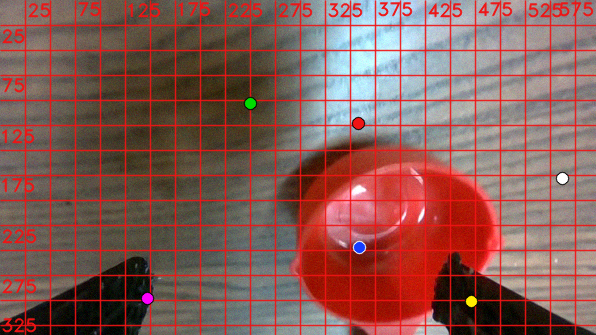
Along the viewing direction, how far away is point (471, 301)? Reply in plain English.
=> In this image, the depth of point (471, 301) is roughly 7.8 cm.
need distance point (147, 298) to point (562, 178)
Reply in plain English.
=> The distance from point (147, 298) to point (562, 178) is 16.3 cm.
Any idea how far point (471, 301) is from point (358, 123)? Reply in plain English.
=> distance from point (471, 301) to point (358, 123) is roughly 6.6 cm
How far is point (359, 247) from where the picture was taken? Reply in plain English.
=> In this image, the depth of point (359, 247) is roughly 12.4 cm.
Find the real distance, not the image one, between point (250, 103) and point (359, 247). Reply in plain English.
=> Taking depth into account, point (250, 103) and point (359, 247) are 7.2 cm apart.
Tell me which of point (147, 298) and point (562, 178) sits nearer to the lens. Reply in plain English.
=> Of point (562, 178) and point (147, 298), the one nearer the lens is point (147, 298).
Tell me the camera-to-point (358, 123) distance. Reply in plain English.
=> The distance between the lens and point (358, 123) is 11.3 cm.
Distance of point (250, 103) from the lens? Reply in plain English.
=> The camera sees point (250, 103) at a depth of 10.9 cm.
